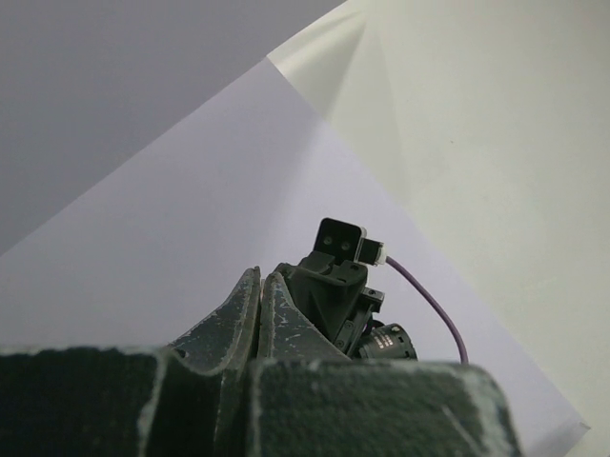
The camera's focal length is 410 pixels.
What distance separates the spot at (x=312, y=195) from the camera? 905 mm.
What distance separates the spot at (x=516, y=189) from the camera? 941 mm.
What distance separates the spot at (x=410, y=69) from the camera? 1024 mm.
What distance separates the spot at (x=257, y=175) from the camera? 916 mm.
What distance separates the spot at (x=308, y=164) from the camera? 924 mm.
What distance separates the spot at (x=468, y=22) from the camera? 1050 mm.
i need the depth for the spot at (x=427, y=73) 1020 mm.
